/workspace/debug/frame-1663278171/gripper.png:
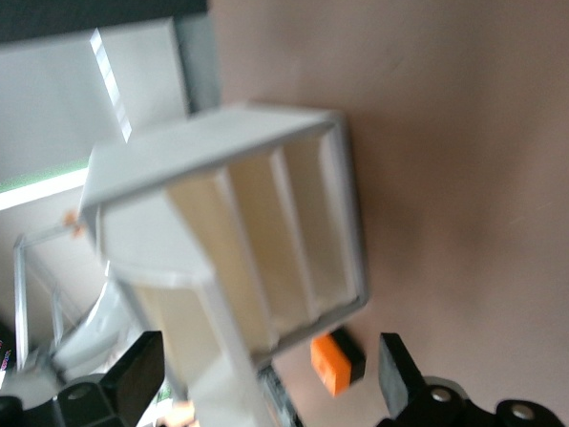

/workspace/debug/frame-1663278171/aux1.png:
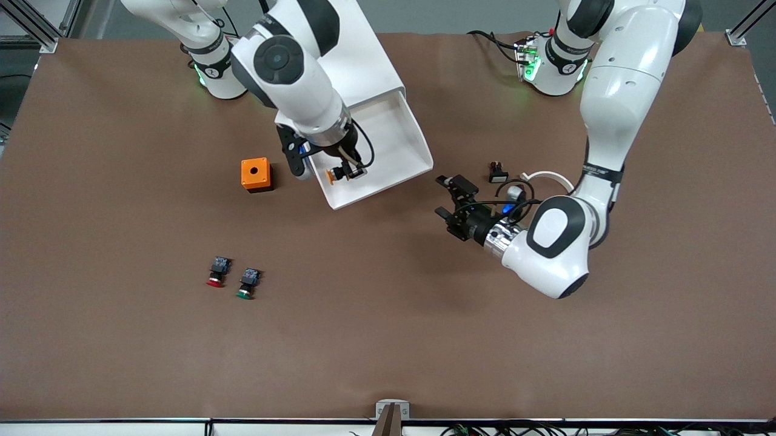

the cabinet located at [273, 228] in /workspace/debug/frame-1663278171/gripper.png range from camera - 17.6 inches
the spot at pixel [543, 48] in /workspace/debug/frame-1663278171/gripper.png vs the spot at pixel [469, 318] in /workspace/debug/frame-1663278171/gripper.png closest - The spot at pixel [543, 48] in /workspace/debug/frame-1663278171/gripper.png
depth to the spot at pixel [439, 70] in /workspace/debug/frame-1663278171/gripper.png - 11.5 inches
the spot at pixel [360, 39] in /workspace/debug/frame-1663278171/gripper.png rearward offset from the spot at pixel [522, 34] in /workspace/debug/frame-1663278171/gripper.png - 5.4 inches
